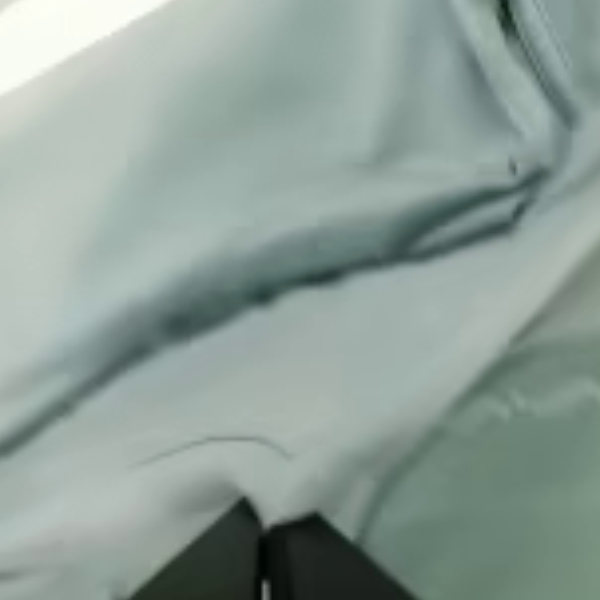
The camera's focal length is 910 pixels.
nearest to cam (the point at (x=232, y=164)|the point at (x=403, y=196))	The point at (x=403, y=196)
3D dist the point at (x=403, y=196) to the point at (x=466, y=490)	11 cm
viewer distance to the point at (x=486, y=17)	33 cm
